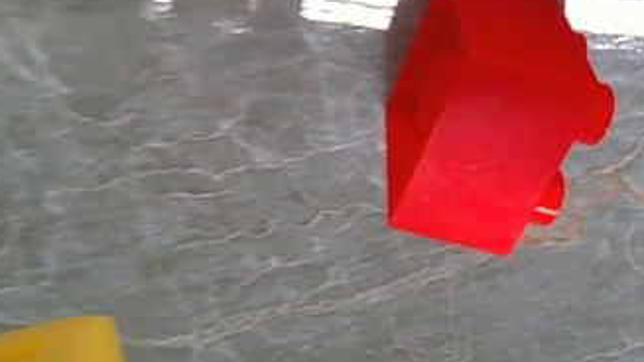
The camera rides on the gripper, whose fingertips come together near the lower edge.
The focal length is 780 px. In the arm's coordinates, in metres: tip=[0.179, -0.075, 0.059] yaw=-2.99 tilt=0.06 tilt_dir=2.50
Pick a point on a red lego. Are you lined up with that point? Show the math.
Red lego: pixel (497, 89)
Where the gripper would land: (391, 232)
Offset right in the picture ≈ 0.014 m
Offset up in the picture ≈ 0.024 m
Picture right, in the arm's axes = (cos(yaw), sin(yaw)) = (cos(-2.99), sin(-2.99)) = (-0.989, -0.151)
Picture up, in the arm's axes = (-sin(yaw), cos(yaw)) = (0.151, -0.989)
Move = offset right × picture right + offset up × picture up = 0.014 × (-0.989, -0.151) + 0.024 × (0.151, -0.989) = (-0.010, -0.026) m
Target = tip + move = (0.179, -0.075) + (-0.010, -0.026) = (0.169, -0.101) m
Distance to move = √((-0.010)² + (-0.026)²) = 0.028 m
Lined up (within 0.02 m)? 0.028 ≥ 0.02, so no
